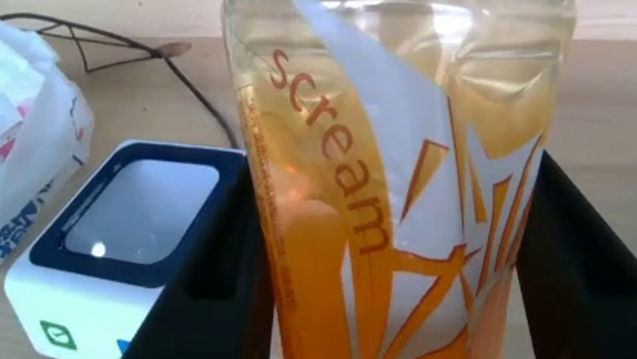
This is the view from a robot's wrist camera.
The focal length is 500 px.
### How far does the surface at <143, 92> lie from the point of view of this shot? I need it in millimeters. Just the number.
516

### Depth of the surface at <155, 226> from the viewer? I need it in millimeters. Just the number.
245

### Camera distance of the surface at <65, 141>? I need it in millimeters. Just the number.
384

### The surface at <31, 332> is how far from the surface at <155, 226>? I need it in millimeters. Just the number.
84

### need distance the surface at <180, 227> to the surface at <16, 307>
I need it in millimeters. Just the number.
89

### Camera distance of the surface at <180, 227>? I need it in millimeters. Just the number.
239

### What's the range from the camera to the surface at <16, 307>? I need it in millimeters. Just the number.
252

